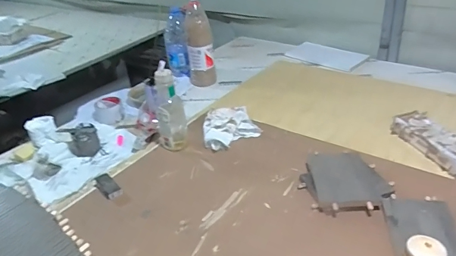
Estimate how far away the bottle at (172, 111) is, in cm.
89.3
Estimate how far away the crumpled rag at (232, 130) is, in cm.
98.9
